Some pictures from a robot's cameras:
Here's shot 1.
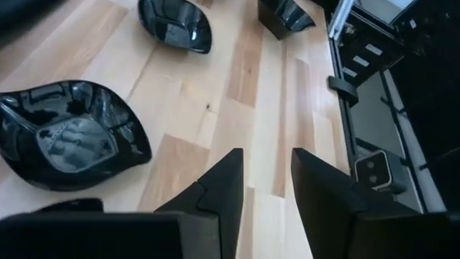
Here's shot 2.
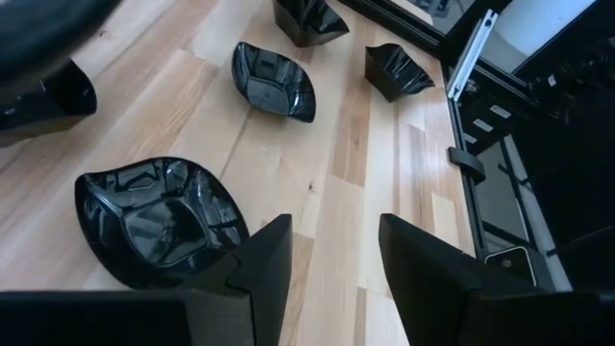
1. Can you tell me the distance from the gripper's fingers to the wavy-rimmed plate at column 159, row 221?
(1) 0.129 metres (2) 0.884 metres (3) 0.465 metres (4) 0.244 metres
1
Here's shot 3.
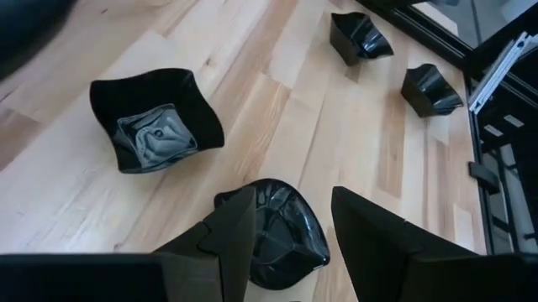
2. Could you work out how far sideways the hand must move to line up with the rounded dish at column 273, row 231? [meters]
left: 0.008 metres
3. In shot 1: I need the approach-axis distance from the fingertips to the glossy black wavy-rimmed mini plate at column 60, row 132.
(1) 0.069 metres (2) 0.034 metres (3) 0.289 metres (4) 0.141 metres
1
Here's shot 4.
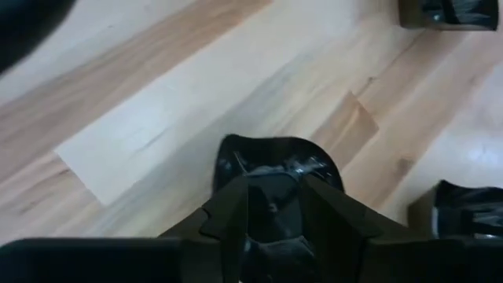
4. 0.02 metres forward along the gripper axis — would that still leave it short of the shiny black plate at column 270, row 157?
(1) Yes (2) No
1
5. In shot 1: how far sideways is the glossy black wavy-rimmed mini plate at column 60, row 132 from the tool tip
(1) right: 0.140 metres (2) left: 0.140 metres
2
